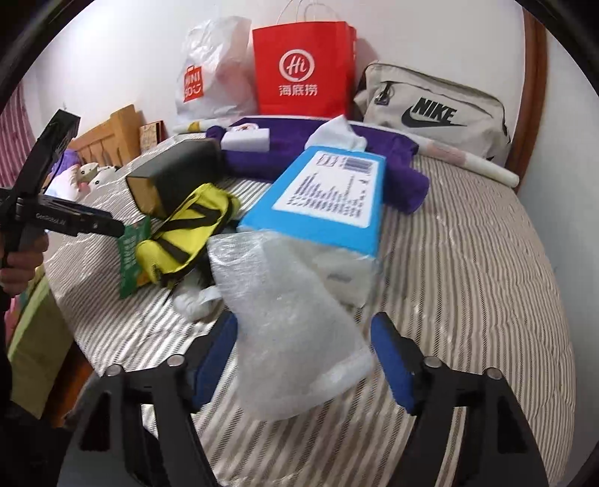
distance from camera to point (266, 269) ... 116 mm
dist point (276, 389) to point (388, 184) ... 232 mm
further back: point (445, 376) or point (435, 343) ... point (435, 343)
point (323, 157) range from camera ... 215 mm
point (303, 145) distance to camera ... 384 mm
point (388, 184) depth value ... 243 mm
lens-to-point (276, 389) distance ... 112 mm
